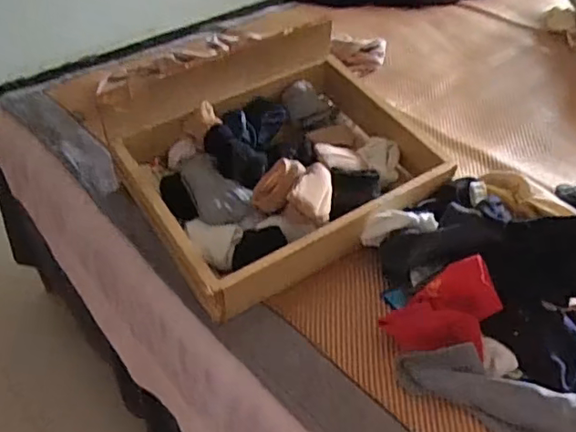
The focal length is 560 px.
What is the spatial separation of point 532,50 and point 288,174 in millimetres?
717

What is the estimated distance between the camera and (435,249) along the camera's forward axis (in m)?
0.66

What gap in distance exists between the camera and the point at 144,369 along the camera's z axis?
0.83 metres

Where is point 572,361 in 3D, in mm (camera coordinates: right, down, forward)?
(294, 150, 579)

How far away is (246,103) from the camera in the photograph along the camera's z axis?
80.0 cm

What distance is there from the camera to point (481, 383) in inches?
22.02

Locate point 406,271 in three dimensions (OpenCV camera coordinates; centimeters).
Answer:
(14.1, 6.6, 66.7)

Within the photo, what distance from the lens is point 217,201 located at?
706 mm

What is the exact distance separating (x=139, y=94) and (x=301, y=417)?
45.7 centimetres

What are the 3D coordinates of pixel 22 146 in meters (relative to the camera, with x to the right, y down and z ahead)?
(-0.460, -0.121, 0.969)

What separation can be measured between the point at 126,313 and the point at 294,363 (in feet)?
1.03

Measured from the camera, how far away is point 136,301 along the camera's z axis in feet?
2.53

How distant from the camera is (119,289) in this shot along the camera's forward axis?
2.637 feet

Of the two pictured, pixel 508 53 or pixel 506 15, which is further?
pixel 506 15

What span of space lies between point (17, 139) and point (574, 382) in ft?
3.01

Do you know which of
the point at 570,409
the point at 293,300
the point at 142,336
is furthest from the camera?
the point at 142,336

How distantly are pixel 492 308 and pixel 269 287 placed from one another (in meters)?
0.25

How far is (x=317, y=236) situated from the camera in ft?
2.21

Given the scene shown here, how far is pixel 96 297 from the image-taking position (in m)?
0.88

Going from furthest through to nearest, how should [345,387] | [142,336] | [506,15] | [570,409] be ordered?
[506,15], [142,336], [345,387], [570,409]

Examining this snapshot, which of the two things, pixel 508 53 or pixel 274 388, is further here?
pixel 508 53

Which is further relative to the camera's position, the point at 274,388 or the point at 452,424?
the point at 274,388

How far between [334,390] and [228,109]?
41.4 cm
